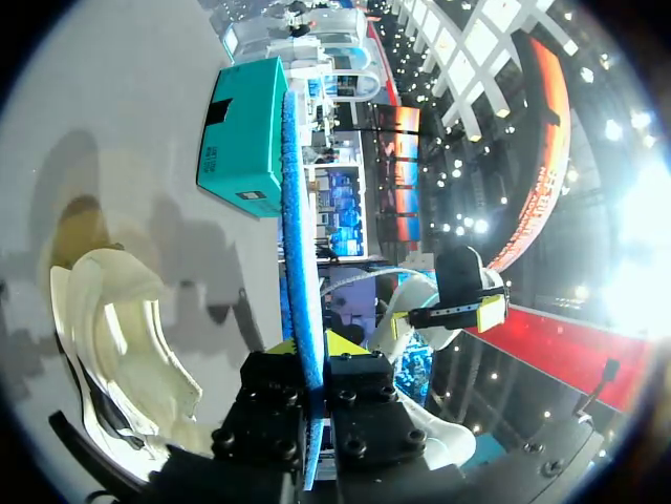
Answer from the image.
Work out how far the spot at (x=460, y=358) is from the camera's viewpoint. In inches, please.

approx. 178.6 inches

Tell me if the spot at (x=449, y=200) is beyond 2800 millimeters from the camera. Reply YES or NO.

YES

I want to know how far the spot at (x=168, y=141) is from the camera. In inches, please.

approx. 9.3 inches

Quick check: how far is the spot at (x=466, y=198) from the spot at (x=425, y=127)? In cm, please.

approx. 254.1 centimeters

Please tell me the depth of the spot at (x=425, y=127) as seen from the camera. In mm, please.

approx. 5347 millimeters

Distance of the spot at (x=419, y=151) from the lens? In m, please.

approx. 5.603 meters

